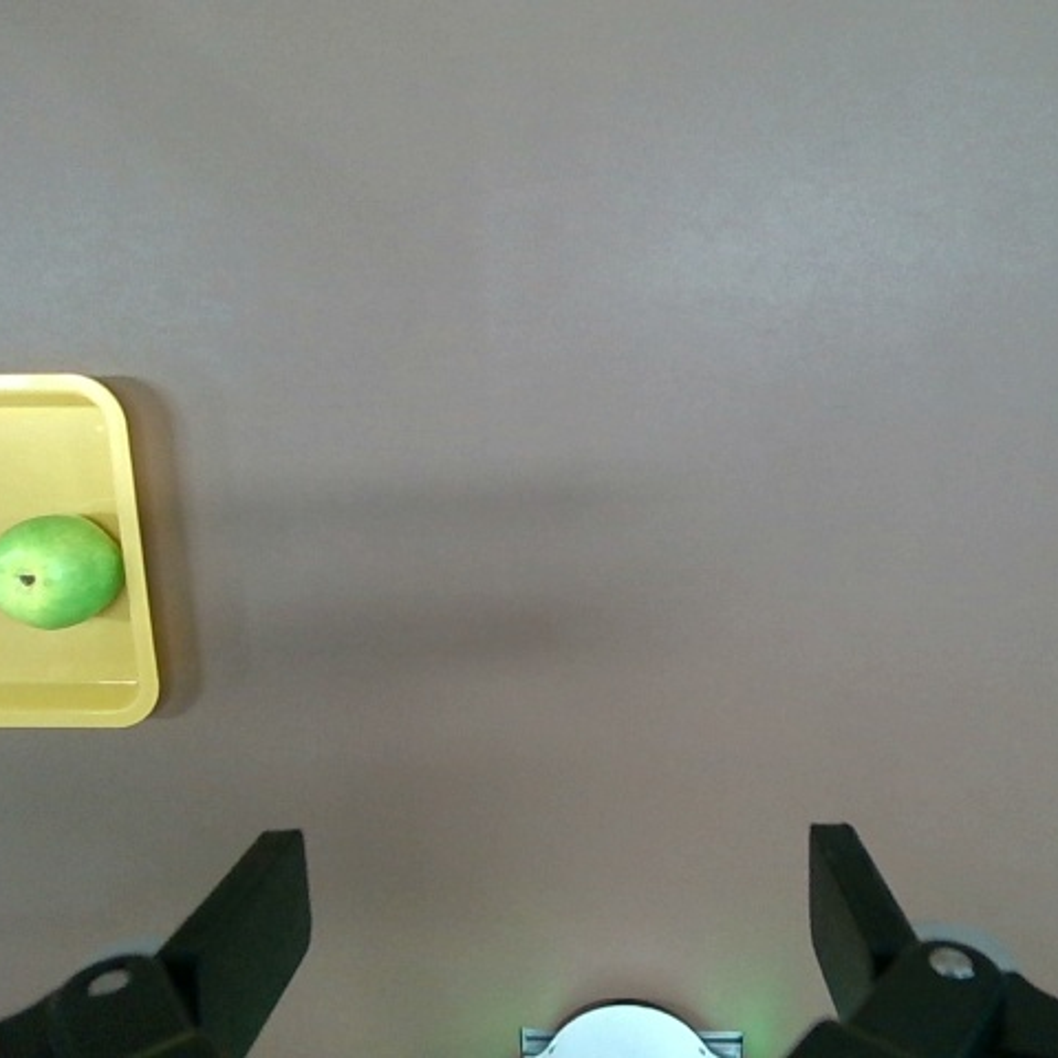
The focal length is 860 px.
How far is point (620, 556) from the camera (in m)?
0.622
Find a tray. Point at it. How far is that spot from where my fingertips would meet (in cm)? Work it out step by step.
Where the fingertips would meet: pixel (559, 842), depth ≈ 16.4 cm
Tray: pixel (5, 450), depth ≈ 62.9 cm
Forward = object depth − fingertip depth = 62.9 − 16.4 = 46.5 cm
Right of the fingertips ≈ -44.4 cm
Down from the fingertips ≈ -12.1 cm
Total distance = √(forward² + right² + down²) = √(46.5² + (-44.4)² + (-12.1)²) = 65.4 cm
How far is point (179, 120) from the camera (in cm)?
57.7
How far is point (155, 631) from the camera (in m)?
0.650
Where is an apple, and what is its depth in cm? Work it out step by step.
Location: (54, 567)
Edge pixels: (55, 516), (55, 629)
Size in pixels = 629 − 516 = 113 px
Physical size ≈ 7.9 cm
Distance from the camera = focal length × physical size ÷ size in pixels = 860 × 7.9 ÷ 113 = 60.1 cm
